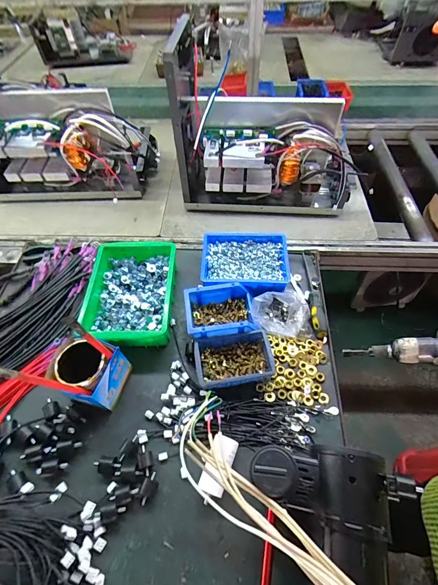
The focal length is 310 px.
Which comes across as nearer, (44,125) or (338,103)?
(338,103)

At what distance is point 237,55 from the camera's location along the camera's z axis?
123.0 cm

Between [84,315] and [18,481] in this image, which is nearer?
[18,481]

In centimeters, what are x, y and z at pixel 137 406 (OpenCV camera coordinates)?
(-15.5, 21.6, 58.3)

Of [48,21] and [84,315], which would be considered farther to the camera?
[48,21]

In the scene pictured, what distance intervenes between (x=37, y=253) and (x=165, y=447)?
1.953 ft

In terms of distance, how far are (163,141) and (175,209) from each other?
49.4 cm

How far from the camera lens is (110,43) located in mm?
1451

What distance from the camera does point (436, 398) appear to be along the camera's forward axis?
1.246 m

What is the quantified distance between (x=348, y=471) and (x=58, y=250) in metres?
0.756

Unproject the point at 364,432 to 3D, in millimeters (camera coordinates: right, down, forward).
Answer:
(581, 559, 1224)

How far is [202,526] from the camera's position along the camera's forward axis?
1.533ft

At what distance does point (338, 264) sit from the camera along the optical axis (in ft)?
2.758

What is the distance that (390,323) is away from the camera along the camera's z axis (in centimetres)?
147.3

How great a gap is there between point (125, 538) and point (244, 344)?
367 mm

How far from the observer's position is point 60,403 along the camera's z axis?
0.573 meters

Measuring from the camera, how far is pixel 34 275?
752 mm

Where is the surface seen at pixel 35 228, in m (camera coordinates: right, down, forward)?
(-0.538, -0.189, 0.897)

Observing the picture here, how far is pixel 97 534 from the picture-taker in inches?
18.26

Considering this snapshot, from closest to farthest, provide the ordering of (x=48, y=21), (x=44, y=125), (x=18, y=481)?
(x=18, y=481) → (x=44, y=125) → (x=48, y=21)

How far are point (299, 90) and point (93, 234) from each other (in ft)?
3.252

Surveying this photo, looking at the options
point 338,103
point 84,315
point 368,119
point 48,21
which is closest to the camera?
point 84,315

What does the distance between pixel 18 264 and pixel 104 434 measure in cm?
49.8
